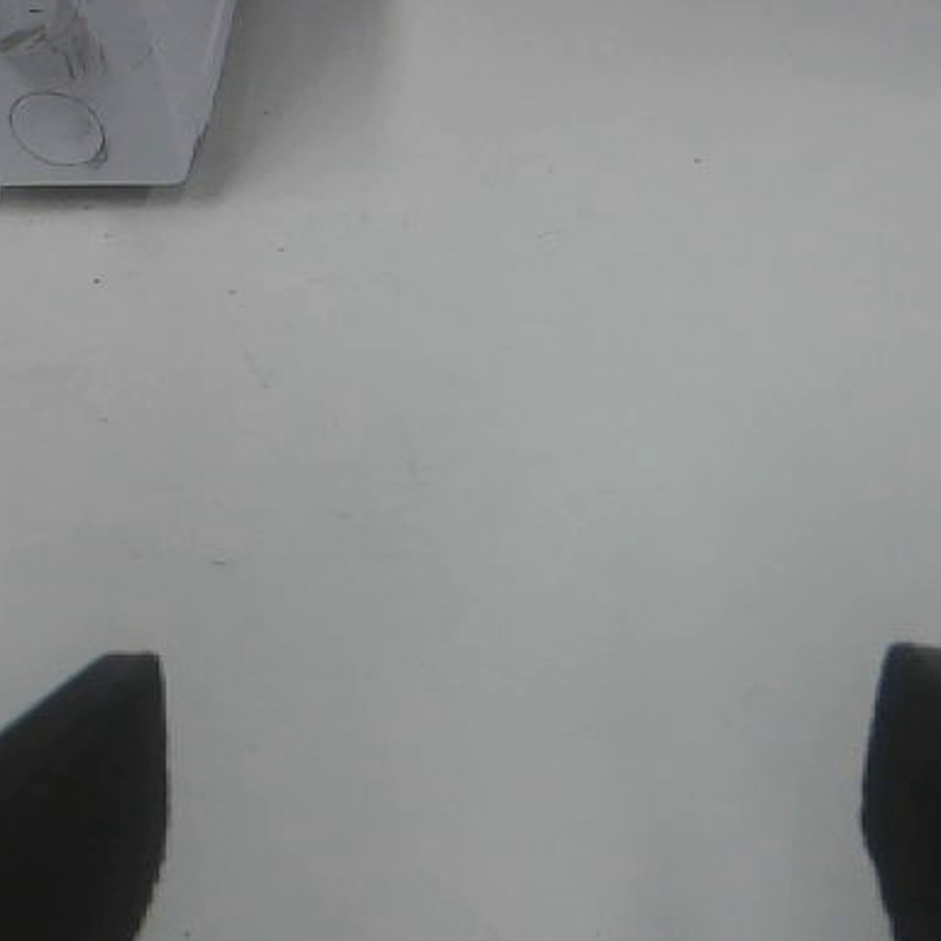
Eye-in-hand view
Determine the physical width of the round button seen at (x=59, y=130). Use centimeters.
3.4
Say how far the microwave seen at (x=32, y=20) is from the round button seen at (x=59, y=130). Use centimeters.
5.9
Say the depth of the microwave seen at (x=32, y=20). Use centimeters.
43.3
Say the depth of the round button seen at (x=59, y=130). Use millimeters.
485
